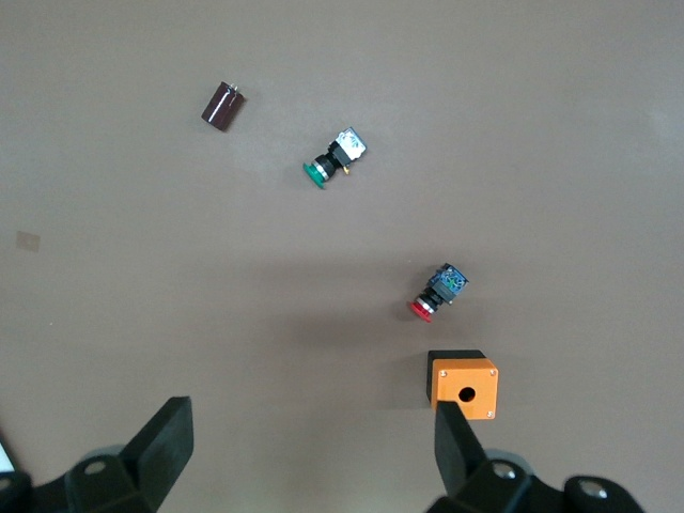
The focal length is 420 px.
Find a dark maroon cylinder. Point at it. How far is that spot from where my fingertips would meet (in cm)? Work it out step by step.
Where the fingertips would meet: pixel (317, 408), depth ~ 16.4 cm
Dark maroon cylinder: pixel (219, 112), depth ~ 50.1 cm
Forward = object depth - fingertip depth = 50.1 - 16.4 = 33.7 cm
Right of the fingertips ~ -14.1 cm
Down from the fingertips ~ -23.7 cm
Distance = sqrt(forward**2 + right**2 + down**2) = sqrt(33.7**2 + (-14.1)**2 + (-23.7)**2) = 43.5 cm
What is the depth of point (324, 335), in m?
0.578
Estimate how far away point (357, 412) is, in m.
0.600
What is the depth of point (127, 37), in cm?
50.6
